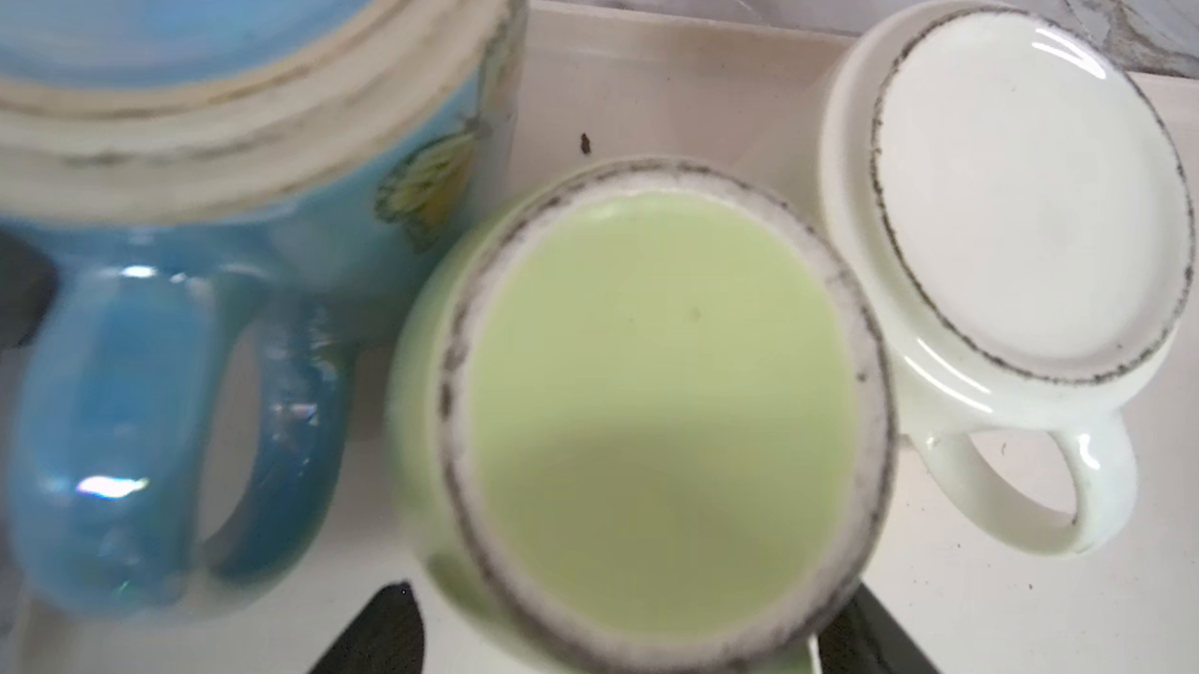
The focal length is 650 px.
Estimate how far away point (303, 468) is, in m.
0.14
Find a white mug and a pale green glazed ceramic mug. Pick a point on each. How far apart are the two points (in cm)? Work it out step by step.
White mug: at (978, 160), depth ~ 11.9 cm
Pale green glazed ceramic mug: at (639, 400), depth ~ 7.4 cm
Difference in the image plane ~ 7.1 cm
Depth difference = 11.9 - 7.4 = 4.5 cm
Total distance = sqrt(difference in the image plane**2 + depth difference**2) = sqrt(7.1**2 + 4.5**2) = 8.4 cm
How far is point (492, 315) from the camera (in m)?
0.07
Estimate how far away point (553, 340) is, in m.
0.07
